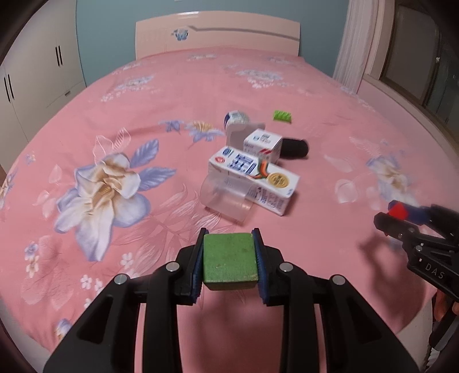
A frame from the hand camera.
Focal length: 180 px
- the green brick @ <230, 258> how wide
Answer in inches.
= 1.1
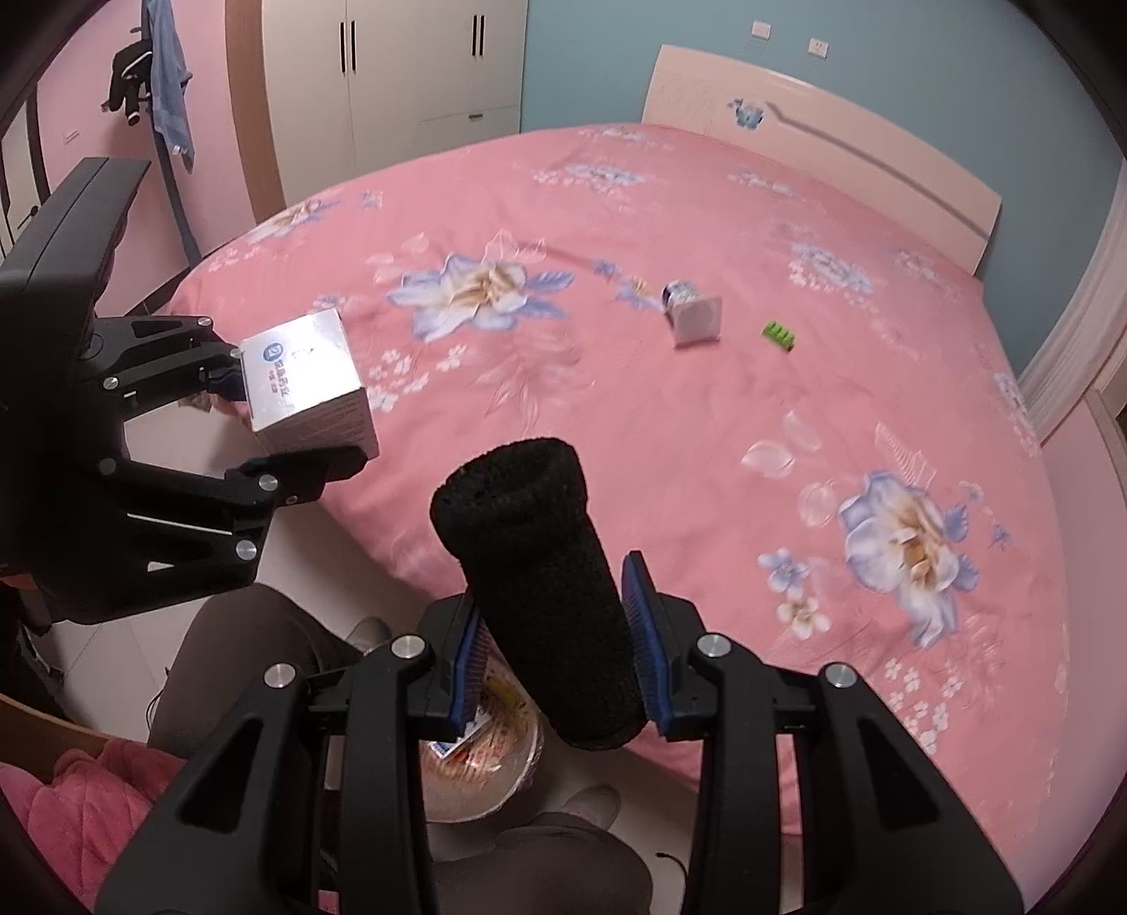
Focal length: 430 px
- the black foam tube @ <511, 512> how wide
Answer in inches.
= 1.1
